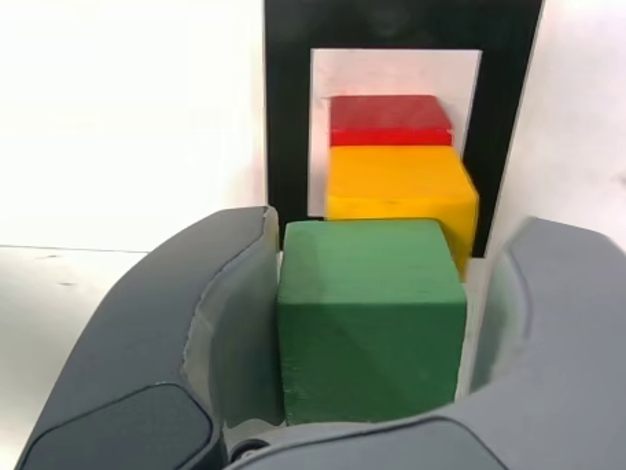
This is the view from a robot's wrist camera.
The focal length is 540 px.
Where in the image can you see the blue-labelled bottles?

No blue-labelled bottles in view.

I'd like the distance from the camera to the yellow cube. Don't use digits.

One hundred forty-six millimetres.

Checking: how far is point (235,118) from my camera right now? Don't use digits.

Two hundred seventeen millimetres.

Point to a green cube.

(372,316)

